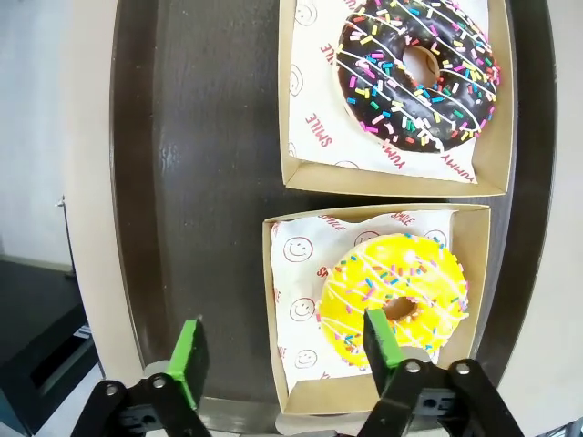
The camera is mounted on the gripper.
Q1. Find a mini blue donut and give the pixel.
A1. Not visible.

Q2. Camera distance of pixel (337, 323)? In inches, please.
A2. Approximately 7.3 inches.

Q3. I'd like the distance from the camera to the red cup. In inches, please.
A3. Not in view.

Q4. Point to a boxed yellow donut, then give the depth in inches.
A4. (393, 292), 7.0 inches

